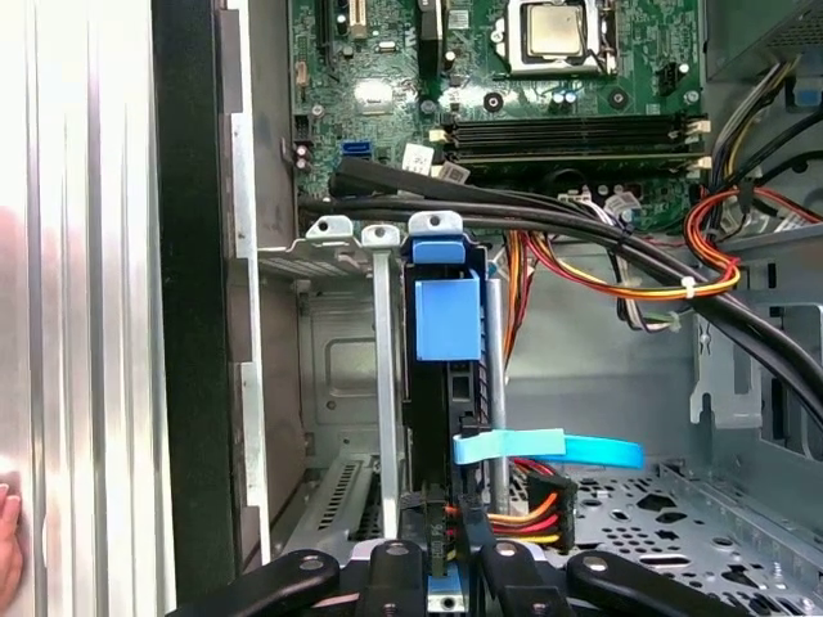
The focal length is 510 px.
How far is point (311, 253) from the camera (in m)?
0.189
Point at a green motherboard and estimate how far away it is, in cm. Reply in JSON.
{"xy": [361, 90], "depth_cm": 30.5}
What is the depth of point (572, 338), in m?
0.322
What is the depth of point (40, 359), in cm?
32.5
